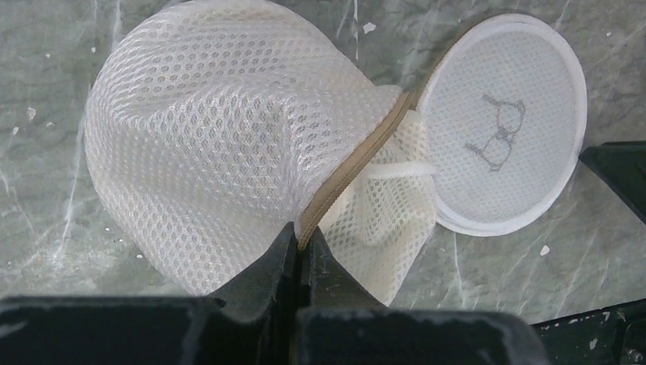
Input: Pixel 561,264 vs pixel 104,143: is the first one farther from the camera? True or false?
Output: true
Input: Of pixel 446,233 and pixel 118,330, which sits deeper in the scene?
Output: pixel 446,233
Input: ok so pixel 259,66 and pixel 641,205, which one is further away from the camera in this shot
Output: pixel 641,205
Input: Tell me the distance from the camera to pixel 508,254. In centimetres, please.
Output: 33.0 cm
